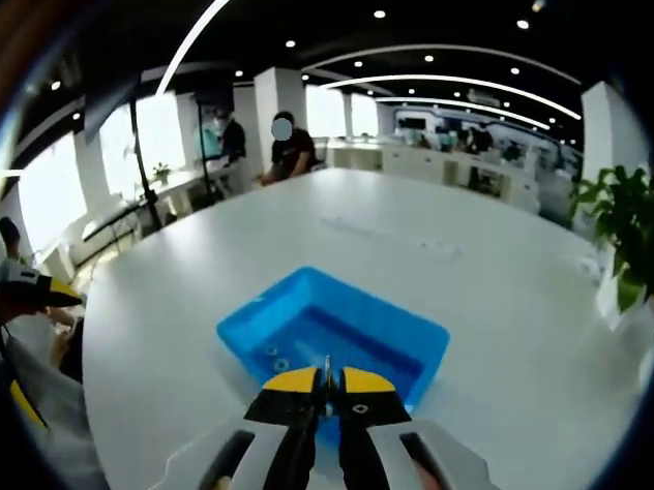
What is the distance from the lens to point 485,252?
0.344 meters

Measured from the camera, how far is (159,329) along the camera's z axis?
222 mm

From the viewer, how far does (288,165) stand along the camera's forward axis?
6.884 feet

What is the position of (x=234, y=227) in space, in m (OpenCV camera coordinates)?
(-0.227, -0.044, 0.503)

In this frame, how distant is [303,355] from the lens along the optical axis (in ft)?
0.646

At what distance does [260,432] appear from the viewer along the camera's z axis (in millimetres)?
45

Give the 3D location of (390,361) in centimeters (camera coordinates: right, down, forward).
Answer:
(6.1, 11.0, 18.1)

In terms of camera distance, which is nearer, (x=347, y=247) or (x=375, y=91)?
(x=347, y=247)

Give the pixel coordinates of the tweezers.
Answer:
(327, 364)

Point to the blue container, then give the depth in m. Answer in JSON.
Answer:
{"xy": [336, 332], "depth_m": 0.219}

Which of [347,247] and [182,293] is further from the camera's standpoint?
[347,247]

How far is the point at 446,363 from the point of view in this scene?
0.566 feet

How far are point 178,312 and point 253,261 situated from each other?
0.156 m

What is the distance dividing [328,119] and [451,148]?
300.8 centimetres

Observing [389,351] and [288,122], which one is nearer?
[389,351]

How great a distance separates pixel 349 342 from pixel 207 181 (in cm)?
189.6

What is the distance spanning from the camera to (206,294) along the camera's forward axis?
0.946ft

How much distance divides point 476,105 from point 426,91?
1328 mm

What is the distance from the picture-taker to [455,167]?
8.287 feet
